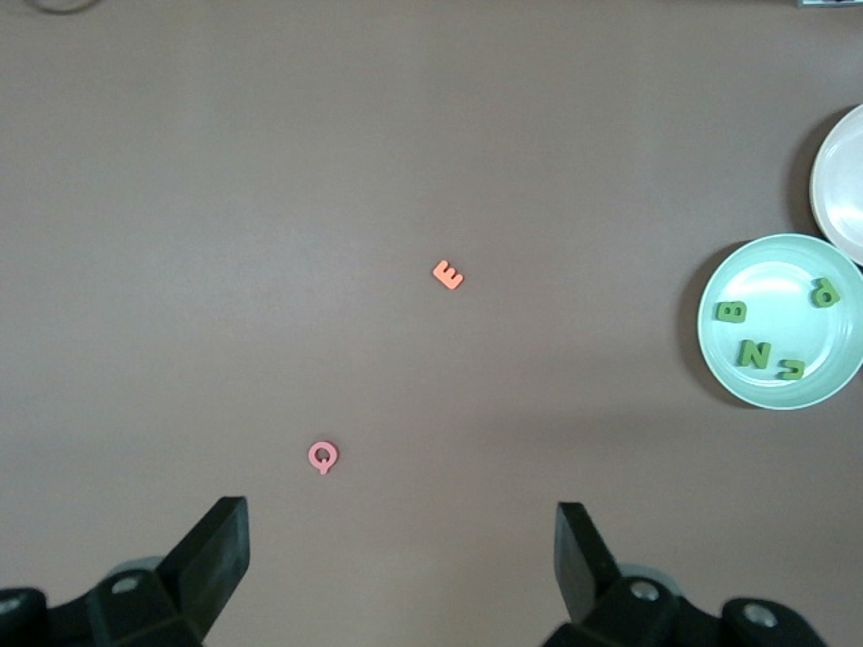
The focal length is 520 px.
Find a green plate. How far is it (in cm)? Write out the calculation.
Position in the image: (780, 310)
Edge pixels: (780, 235), (780, 409)
Apparent size = 409 - 235 = 174 px
Real size: about 19.7 cm
Depth = focal length * real size / apparent size = 520 * 19.7 / 174 = 58.9 cm
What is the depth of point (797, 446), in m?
0.61
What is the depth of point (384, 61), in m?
0.60
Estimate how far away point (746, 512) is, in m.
0.62
